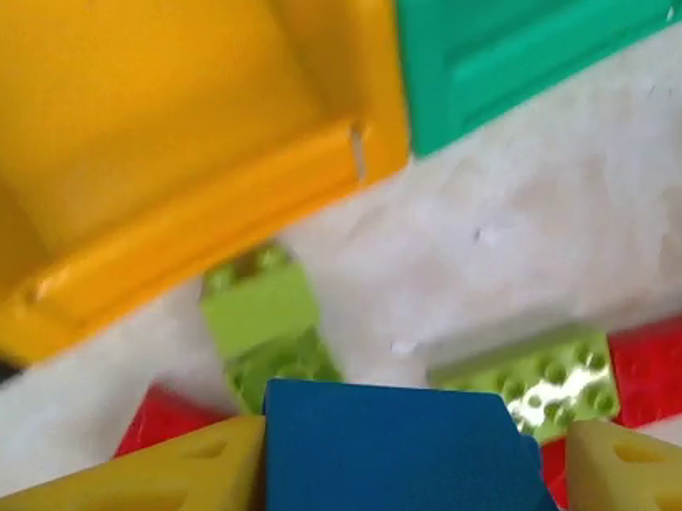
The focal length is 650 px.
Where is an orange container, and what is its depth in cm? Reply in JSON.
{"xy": [112, 63], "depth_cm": 20.1}
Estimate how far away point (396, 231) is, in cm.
23.1
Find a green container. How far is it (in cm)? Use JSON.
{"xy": [557, 30], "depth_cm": 19.6}
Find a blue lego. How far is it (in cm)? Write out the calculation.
Location: (392, 467)
Endpoints: (265, 492), (550, 499)
Size in the image = sqrt((550 - 265)^2 + (499 - 492)^2) = 285 px
True size: about 3.6 cm
Distance from the camera = focal length * true size / size in the image = 650 * 3.6 / 285 = 8.2 cm
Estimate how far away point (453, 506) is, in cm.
7.9
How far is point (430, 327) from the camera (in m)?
0.236
